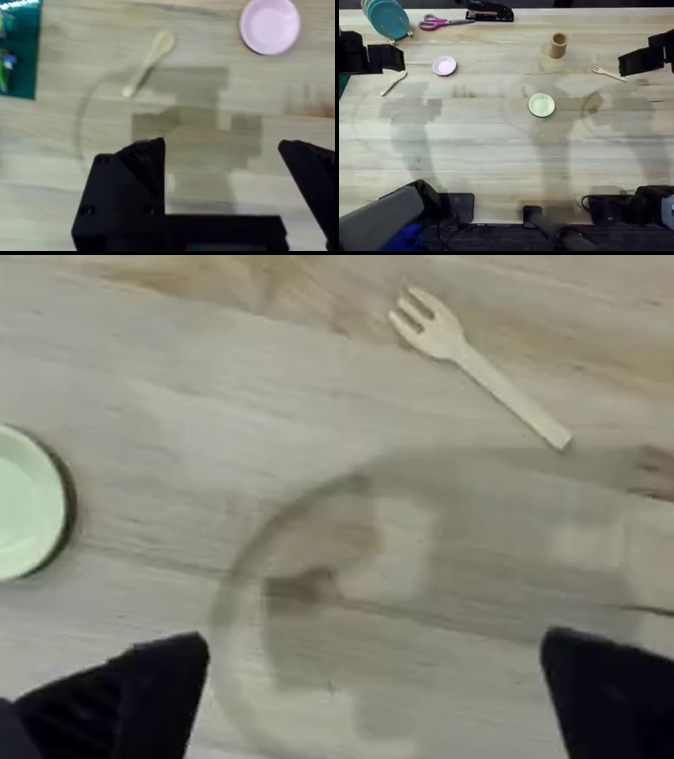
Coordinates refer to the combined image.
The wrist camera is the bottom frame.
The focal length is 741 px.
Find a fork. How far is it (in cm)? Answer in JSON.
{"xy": [476, 365], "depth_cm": 37.8}
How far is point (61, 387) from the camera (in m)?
0.375
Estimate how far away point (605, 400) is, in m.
0.389
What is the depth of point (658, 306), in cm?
38.5
